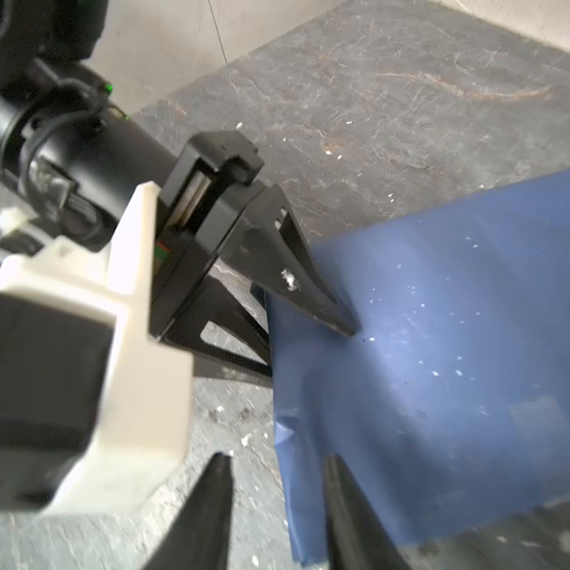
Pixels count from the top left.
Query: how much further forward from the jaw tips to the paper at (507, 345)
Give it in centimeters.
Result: about 5.6 cm
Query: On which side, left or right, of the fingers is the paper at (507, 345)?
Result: right
